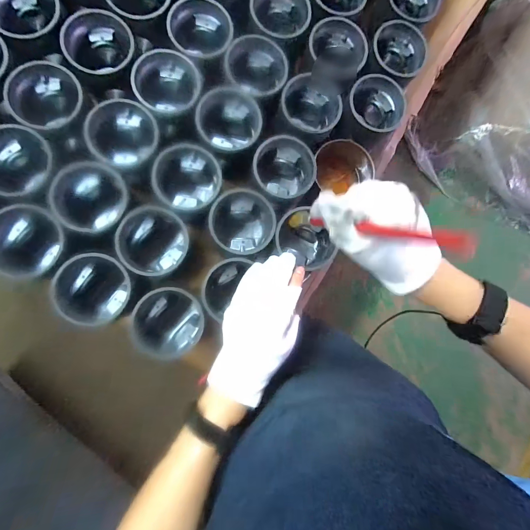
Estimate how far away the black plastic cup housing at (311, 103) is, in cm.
45.5
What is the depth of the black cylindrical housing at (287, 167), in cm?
44.3
